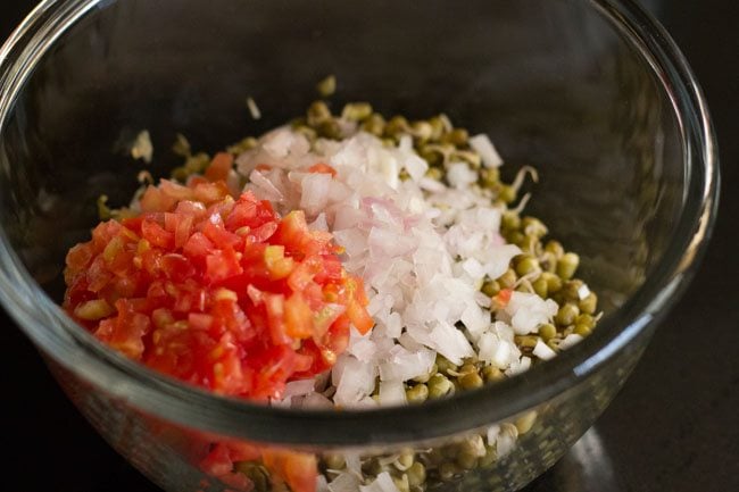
Guess how far the point at (358, 27) is from the lens. Measure in centimeters. Answer in JSON. Answer: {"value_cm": 51.5}
From the point at (358, 27), how far is the diced tomato piece at (298, 317)? Measure in centimeters. Answer in JSON. Answer: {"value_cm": 14.4}
So is the diced tomato piece at (298, 317) further from the camera than 30 cm, would you say? Answer in JSON. Answer: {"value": true}
Of the point at (695, 123) and the point at (544, 22), which lies nearer to the camera? Answer in JSON. Answer: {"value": "point at (695, 123)"}
Please tell me the depth of the point at (275, 107) as seen from the camera. Measure in centimeters. Answer in JSON. Answer: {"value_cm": 52.5}
